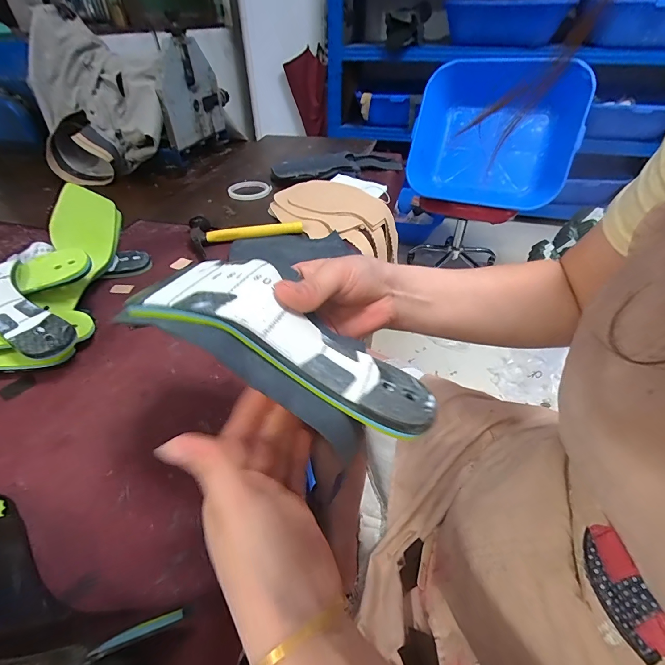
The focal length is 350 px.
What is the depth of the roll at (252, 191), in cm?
78.0
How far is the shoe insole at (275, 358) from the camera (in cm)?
22.2
